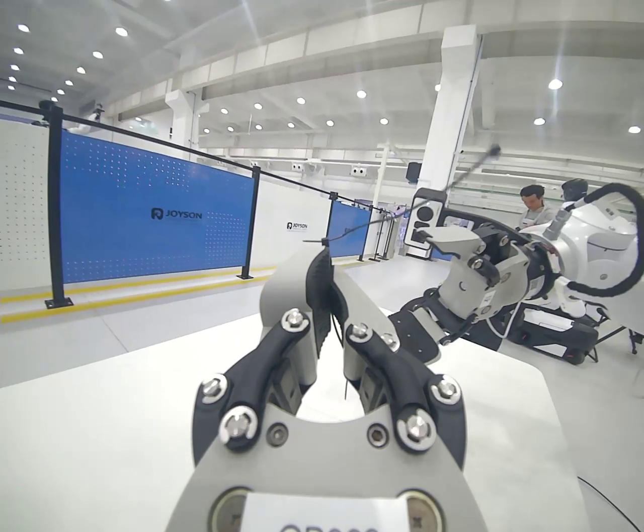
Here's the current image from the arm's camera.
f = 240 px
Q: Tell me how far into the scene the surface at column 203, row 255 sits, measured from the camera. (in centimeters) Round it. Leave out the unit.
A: 217
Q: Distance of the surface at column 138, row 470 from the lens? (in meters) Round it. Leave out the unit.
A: 0.21
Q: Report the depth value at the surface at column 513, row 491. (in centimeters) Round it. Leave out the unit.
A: 24
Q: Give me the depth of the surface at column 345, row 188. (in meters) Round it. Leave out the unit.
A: 5.79
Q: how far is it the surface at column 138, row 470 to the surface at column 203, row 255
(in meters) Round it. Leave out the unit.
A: 2.21
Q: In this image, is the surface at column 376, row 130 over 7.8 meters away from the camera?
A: No.
